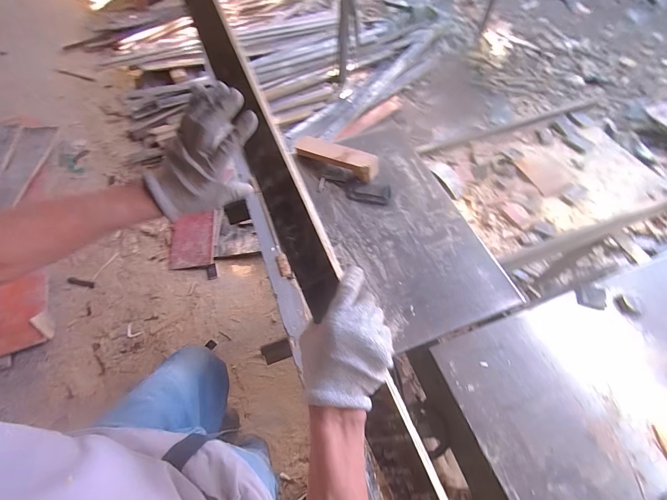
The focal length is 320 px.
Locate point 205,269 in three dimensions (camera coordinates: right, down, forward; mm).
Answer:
(-700, 109, 1775)

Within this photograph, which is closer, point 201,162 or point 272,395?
point 201,162

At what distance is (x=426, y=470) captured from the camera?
351 millimetres

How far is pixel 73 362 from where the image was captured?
4.953ft

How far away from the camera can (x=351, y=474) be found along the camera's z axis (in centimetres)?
30.7

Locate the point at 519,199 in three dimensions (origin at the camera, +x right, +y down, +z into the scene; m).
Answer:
(0.608, -0.165, 1.057)

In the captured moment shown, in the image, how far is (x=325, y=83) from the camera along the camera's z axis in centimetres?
248.9

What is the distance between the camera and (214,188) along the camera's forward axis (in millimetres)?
458

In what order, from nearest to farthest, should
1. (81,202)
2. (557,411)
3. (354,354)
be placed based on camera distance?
(354,354) → (81,202) → (557,411)

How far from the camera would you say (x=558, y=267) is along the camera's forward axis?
4.470 ft

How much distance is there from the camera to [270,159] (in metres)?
0.443

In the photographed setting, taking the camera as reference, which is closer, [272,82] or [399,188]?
[399,188]

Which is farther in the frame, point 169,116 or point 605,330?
point 169,116

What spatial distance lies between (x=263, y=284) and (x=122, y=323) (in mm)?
710

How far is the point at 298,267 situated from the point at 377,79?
2.428m

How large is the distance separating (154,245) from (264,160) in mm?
1694

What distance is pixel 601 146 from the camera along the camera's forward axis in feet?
3.852

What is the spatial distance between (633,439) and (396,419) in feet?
1.996

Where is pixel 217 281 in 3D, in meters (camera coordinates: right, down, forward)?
(-0.624, 0.169, 1.746)

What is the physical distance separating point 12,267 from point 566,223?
1.268 meters

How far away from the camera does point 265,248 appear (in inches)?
33.46

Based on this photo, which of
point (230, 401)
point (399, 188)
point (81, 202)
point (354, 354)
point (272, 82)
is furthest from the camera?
point (272, 82)

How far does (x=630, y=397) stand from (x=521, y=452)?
0.880 ft
